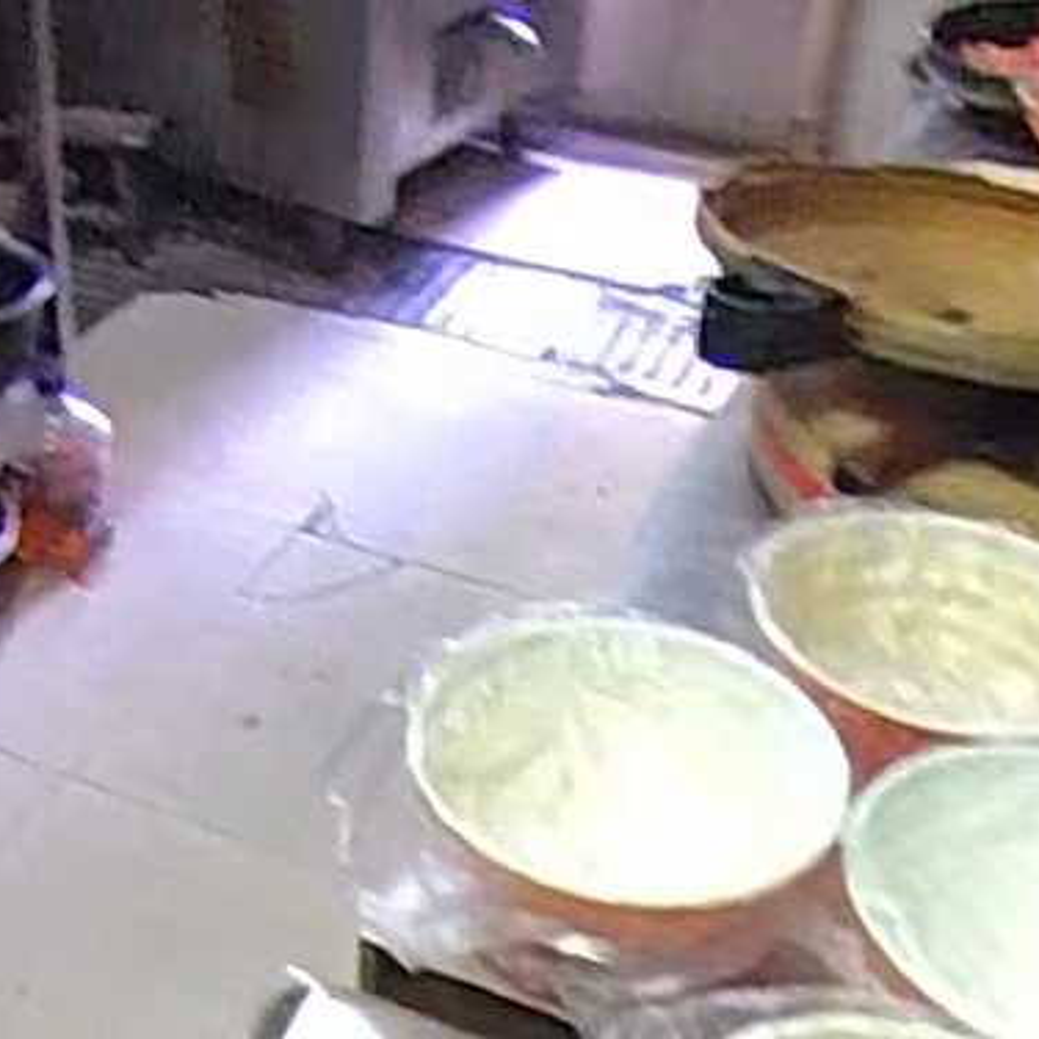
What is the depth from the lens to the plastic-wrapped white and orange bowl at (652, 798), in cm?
79.6
